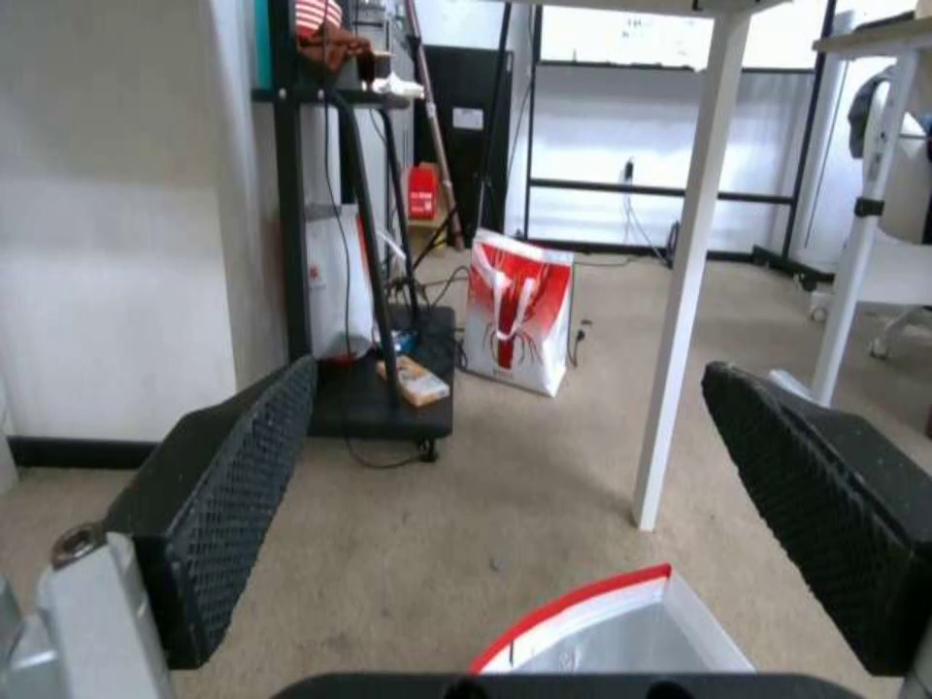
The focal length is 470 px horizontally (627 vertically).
Query: For this image, determine the depth of the bag near 515,343. Report lengths in m. Return JSON.
Result: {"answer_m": 1.28}
Query: Can you estimate how wide the bag near 515,343 actually is? Report lengths in m. Return JSON.
Result: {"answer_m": 0.28}
